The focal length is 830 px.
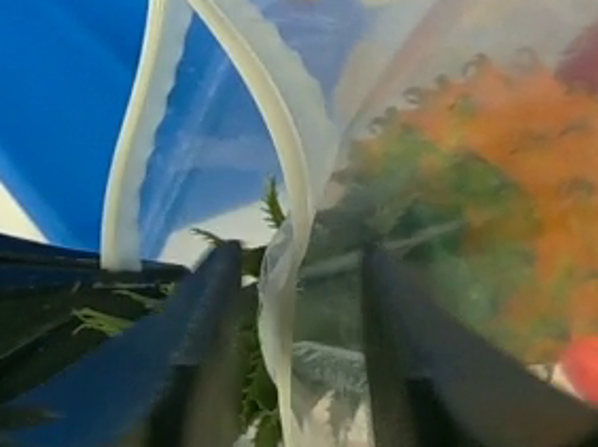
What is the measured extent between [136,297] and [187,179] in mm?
116

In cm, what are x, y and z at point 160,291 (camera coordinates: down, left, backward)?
(2.0, 4.1, -25.2)

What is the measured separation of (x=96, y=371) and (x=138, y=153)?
156mm

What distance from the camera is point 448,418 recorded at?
7.4 cm

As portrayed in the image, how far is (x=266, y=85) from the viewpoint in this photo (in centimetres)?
17.6

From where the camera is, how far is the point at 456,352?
95 mm

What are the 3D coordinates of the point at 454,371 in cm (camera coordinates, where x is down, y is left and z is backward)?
(1.6, -1.6, -8.9)

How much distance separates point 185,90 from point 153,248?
7.2cm

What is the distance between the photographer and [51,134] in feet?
1.523

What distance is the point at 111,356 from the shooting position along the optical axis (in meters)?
0.096

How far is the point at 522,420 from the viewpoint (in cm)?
7.4

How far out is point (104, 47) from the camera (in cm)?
55.7

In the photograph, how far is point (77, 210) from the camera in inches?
16.49

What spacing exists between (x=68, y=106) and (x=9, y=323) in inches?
11.13

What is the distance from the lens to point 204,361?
0.310ft

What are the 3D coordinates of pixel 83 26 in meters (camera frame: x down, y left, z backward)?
(-0.137, 0.149, -0.570)

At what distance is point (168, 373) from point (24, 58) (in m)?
0.476
